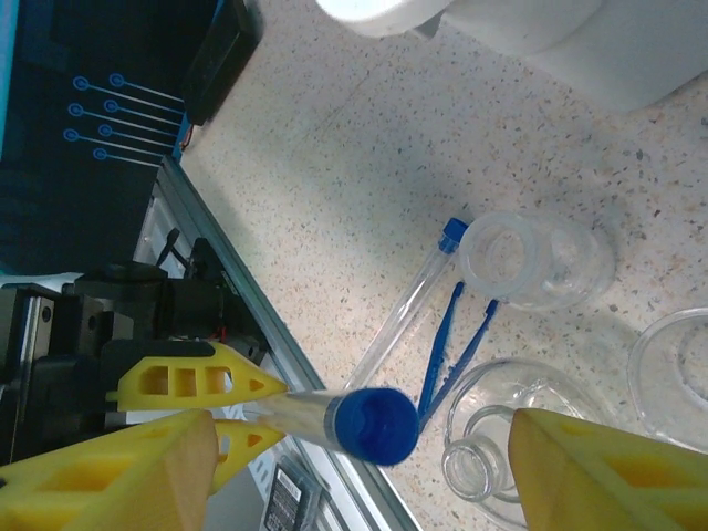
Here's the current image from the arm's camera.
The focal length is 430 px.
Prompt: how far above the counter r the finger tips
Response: Approx. 16.9 centimetres

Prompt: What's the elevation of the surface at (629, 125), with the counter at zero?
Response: Approx. 0.0 centimetres

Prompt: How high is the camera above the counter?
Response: Approx. 23.6 centimetres

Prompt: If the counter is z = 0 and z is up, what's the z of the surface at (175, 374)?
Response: Approx. 17.0 centimetres

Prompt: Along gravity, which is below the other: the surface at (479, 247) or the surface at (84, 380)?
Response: The surface at (479, 247)

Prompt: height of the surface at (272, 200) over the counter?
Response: Approx. 0.0 centimetres

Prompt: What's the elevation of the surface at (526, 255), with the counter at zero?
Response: Approx. 7.8 centimetres

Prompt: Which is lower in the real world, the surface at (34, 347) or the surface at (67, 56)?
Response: The surface at (67, 56)

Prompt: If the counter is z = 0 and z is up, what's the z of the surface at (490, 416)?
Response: Approx. 5.8 centimetres

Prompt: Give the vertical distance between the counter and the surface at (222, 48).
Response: Approx. 2.7 centimetres

